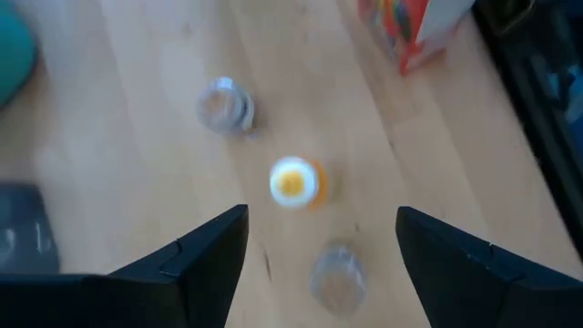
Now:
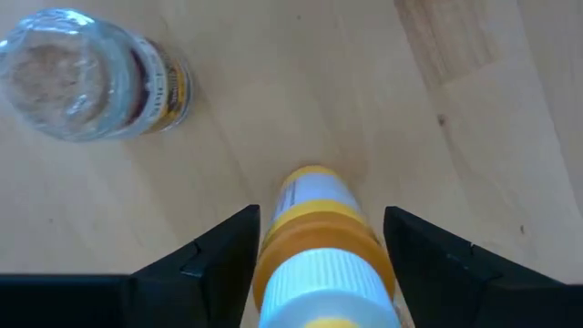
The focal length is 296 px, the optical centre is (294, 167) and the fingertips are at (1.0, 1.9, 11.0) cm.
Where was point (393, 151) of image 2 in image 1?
[363, 159]
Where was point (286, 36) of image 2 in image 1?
[311, 98]
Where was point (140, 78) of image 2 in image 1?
[244, 109]
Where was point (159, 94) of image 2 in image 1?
[249, 117]
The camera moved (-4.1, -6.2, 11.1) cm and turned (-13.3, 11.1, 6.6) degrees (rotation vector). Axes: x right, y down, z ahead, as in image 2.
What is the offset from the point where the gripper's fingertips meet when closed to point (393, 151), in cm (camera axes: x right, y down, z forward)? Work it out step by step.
Match in image 1: (363, 159)
Lens distortion: small
Corrected for the turn = (363, 159) rotated by (13.3, -11.1, -6.6) degrees = (300, 85)
Shift in x = 300 - 393 = -93 px
Pixels from centre = 300 - 294 = 6 px
Depth = (focal length * move right - pixels from centre * move ahead) / shift = (296 * (-4.1) - 6 * 11.1) / (-93) = (-1213.6 - 66.6) / (-93) = -1280.2 / (-93) = 13.8 cm
Right of the camera = (x - centre x) * depth / focal length = (393 - 294) * 13.8 / 296 = 4.6 cm
Down from the camera = (y - centre y) * depth / focal length = (151 - 167) * 13.8 / 296 = -0.7 cm
From the fingertips = (right, down, depth) - fingertips = (4.6, -0.7, 13.8) - (1.0, 1.9, 11.0) = (3.6, -2.6, 2.8) cm
Would the fingertips close on that exact spot? no
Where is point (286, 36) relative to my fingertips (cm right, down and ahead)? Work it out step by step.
Match in image 1: (311, 98)
Lens distortion: small
Corrected for the turn = (311, 98) rotated by (13.3, -11.1, -6.6) degrees = (239, 20)
Shift in x = 239 - 286 = -47 px
Pixels from centre = 239 - 294 = -55 px
Depth = (focal length * move right - pixels from centre * move ahead) / shift = (296 * (-4.1) - (-55) * 11.1) / (-47) = (-1213.6 - (-610.5)) / (-47) = -603.1 / (-47) = 12.8 cm
Right of the camera = (x - centre x) * depth / focal length = (286 - 294) * 12.8 / 296 = -0.3 cm
Down from the camera = (y - centre y) * depth / focal length = (36 - 167) * 12.8 / 296 = -5.7 cm
From the fingertips = (right, down, depth) - fingertips = (-0.3, -5.7, 12.8) - (1.0, 1.9, 11.0) = (-1.3, -7.6, 1.8) cm
Would the fingertips close on that exact spot? no
